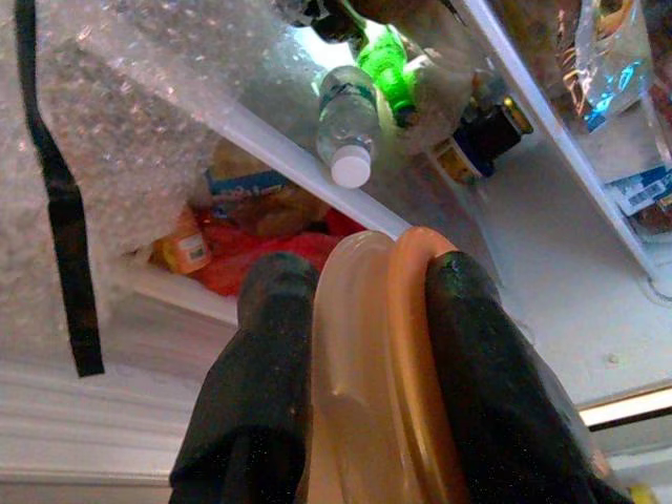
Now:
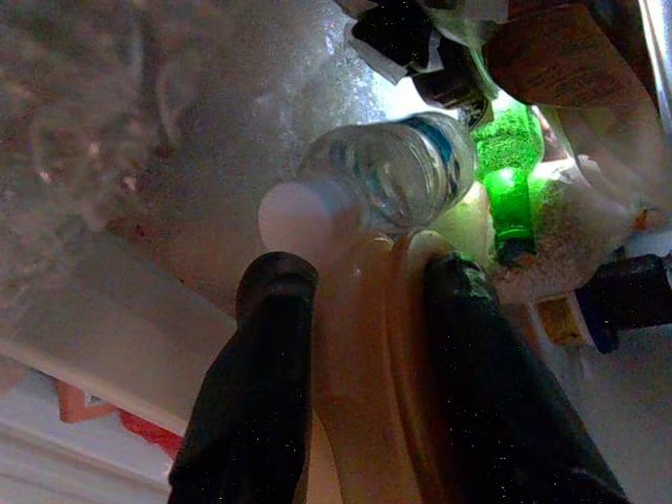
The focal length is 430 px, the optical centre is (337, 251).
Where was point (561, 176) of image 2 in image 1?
[420, 65]
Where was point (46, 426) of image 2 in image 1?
[154, 306]
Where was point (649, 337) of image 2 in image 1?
[511, 158]
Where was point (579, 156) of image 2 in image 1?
[425, 49]
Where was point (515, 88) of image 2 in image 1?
[374, 17]
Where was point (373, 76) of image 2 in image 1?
[292, 30]
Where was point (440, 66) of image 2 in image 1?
[327, 13]
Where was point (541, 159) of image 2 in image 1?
[406, 59]
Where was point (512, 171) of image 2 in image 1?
[391, 70]
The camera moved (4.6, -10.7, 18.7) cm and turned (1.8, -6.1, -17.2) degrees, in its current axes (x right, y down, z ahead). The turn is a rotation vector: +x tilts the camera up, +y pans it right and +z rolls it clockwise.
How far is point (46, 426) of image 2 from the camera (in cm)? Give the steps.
Match in image 1: (154, 306)
Lens distortion: small
With the camera's turn undone = (154, 306) rotated by (-1.8, 6.1, 17.2) degrees = (195, 269)
Disparity in y = 269 - 426 = -157 px
Pixels from centre = 269 - 251 = 18 px
Depth = (focal length × move down - pixels from centre × move ahead) / disparity = (430 × (-10.7) - 18 × 18.7) / (-157) = (-4601 - 336.6) / (-157) = -4937.6 / (-157) = 31.4 cm
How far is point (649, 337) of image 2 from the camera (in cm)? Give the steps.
Match in image 1: (511, 158)
Lens distortion: small
With the camera's turn undone = (511, 158) rotated by (-1.8, 6.1, 17.2) degrees = (584, 232)
Disparity in y = 232 - 337 = -105 px
Pixels from centre = 232 - 251 = -19 px
Depth = (focal length × move down - pixels from centre × move ahead) / disparity = (430 × (-10.7) - (-19) × 18.7) / (-105) = (-4601 - (-355.3)) / (-105) = -4245.7 / (-105) = 40.4 cm
